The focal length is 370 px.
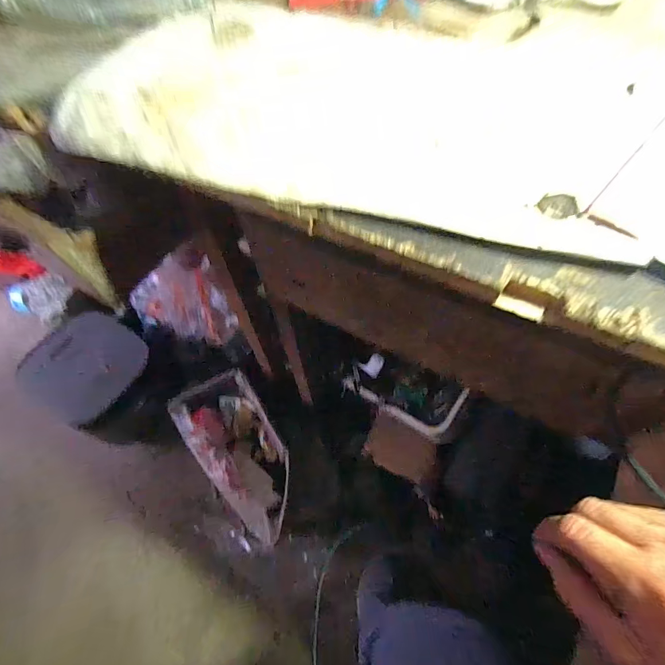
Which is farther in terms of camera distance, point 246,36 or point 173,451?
point 173,451

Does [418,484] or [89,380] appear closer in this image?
[418,484]

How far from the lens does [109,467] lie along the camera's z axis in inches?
38.62

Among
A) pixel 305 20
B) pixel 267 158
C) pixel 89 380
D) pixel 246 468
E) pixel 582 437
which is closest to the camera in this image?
pixel 267 158

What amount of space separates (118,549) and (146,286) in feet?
2.259

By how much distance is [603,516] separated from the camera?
0.223m

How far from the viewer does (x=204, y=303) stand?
981 millimetres

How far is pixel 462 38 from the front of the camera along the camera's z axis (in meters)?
0.402

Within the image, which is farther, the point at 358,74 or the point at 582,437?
the point at 582,437

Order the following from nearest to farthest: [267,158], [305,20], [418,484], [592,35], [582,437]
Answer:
[267,158], [592,35], [305,20], [582,437], [418,484]

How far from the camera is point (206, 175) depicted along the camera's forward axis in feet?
1.020

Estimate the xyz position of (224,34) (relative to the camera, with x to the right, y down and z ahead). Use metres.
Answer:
(-0.127, -0.350, 0.430)

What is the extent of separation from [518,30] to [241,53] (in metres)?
0.302

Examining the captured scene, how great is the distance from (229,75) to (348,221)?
0.252 meters

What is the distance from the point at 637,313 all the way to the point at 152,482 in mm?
1094

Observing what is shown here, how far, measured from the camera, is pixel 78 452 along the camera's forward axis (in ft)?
3.213

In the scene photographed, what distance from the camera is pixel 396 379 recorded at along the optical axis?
0.748 metres

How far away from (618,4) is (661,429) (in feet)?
1.599

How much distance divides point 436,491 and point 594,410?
0.330 m

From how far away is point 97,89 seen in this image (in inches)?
15.02

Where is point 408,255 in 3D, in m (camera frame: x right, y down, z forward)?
(0.053, -0.054, 0.258)

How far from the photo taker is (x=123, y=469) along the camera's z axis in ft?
3.226

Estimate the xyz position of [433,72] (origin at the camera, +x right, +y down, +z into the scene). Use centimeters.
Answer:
(10.5, -27.0, 38.1)
